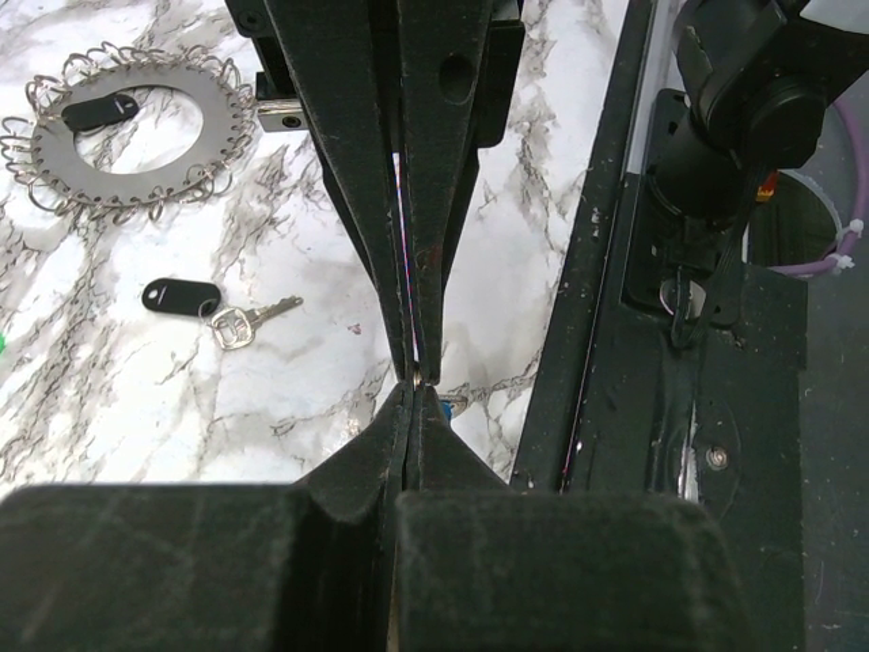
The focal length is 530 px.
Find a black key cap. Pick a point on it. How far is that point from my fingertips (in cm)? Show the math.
Where the fingertips would meet: pixel (415, 399), depth ~ 14.9 cm
Black key cap: pixel (102, 112), depth ~ 37.0 cm
Ahead = object depth - fingertip depth = 37.0 - 14.9 = 22.1 cm
Right of the fingertips ~ -23.0 cm
Down from the fingertips ~ -17.4 cm
Total distance = sqrt(ahead**2 + right**2 + down**2) = sqrt(22.1**2 + (-23.0)**2 + (-17.4)**2) = 36.3 cm
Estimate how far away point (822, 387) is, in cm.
30.9
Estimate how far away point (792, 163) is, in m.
0.276
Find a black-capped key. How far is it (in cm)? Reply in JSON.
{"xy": [182, 296], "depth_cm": 31.1}
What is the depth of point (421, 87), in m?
0.113
